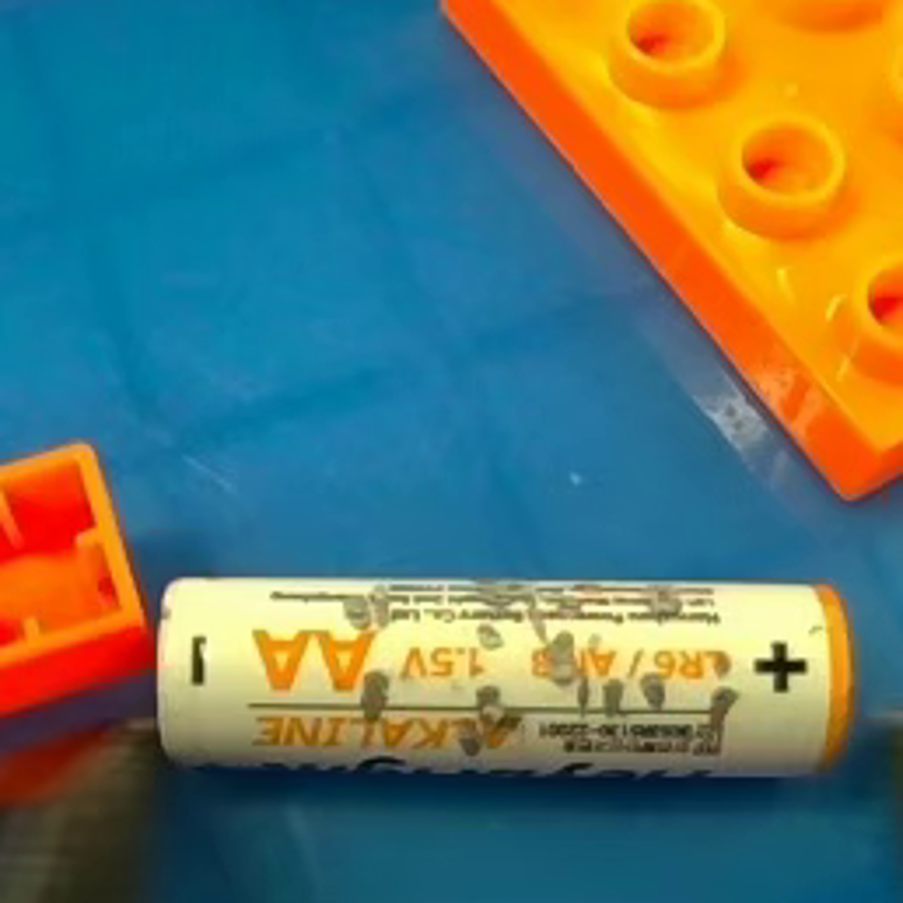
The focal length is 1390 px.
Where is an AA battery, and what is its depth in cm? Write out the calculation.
Pixel: (498, 677)
Edges: (155, 673), (855, 681)
Size in pixels = sqrt((855 - 155)^2 + (681 - 673)^2) = 700 px
Physical size: about 5.1 cm
Distance = focal length * physical size / size in pixels = 1390 * 5.1 / 700 = 10.1 cm
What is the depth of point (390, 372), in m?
0.122
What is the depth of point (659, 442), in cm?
11.9
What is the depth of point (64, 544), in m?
0.110
